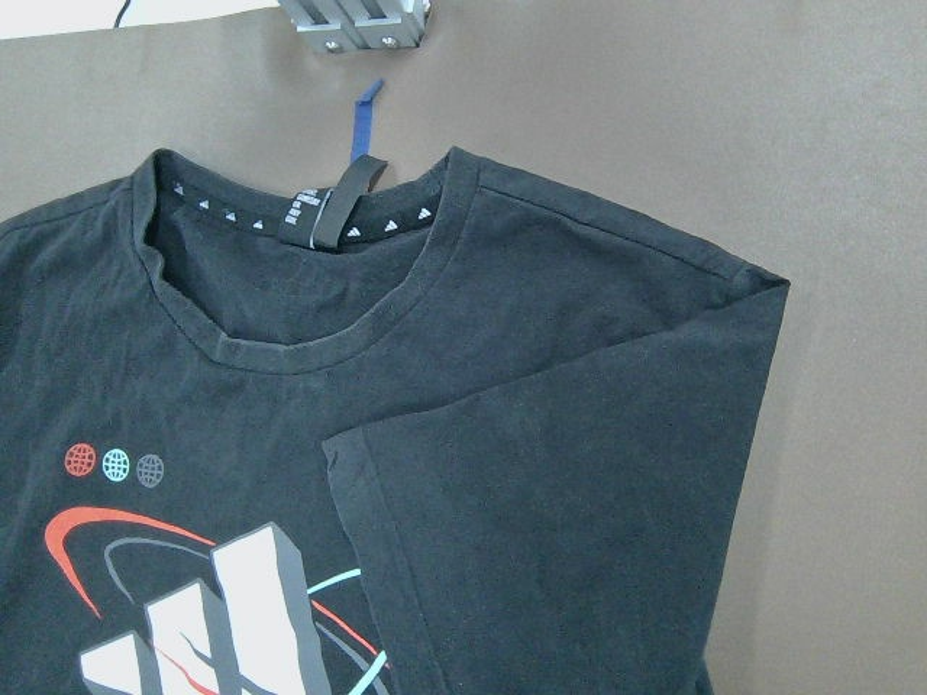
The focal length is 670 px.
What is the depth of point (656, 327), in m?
0.297
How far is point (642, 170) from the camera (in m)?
0.312
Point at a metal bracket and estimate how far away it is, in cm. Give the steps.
Pixel: (333, 25)
Opposite edges: (296, 26), (425, 26)
Size in pixels = 425 - 296 = 129 px
Actual size ≈ 6.8 cm
Depth = focal length × actual size / size in pixels = 670 × 6.8 / 129 = 35.3 cm
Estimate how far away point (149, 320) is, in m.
0.377
